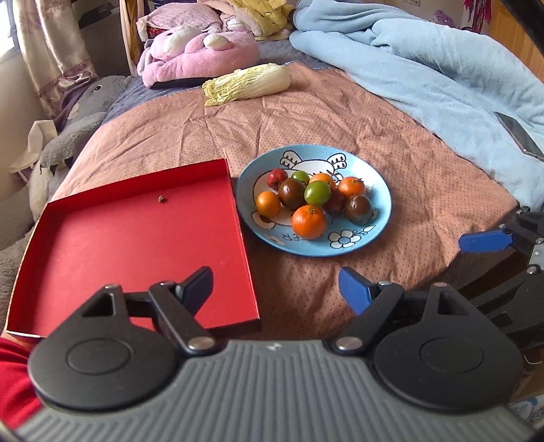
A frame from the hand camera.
From where this photo was taken, how far away is the point at (334,257), in centimetres? No need to be exact. Tell me briefly.
27 cm or so.
Report the point-to-point distance between the point at (239,255) and the point at (137,141). I need it in centimetres. No need to be exact. Tell me briefly.
35 cm
I'd like the distance from the camera to the point at (239,255). I need it in centimetres. No need to be exact. Tell me briefly.
28 cm from the camera.
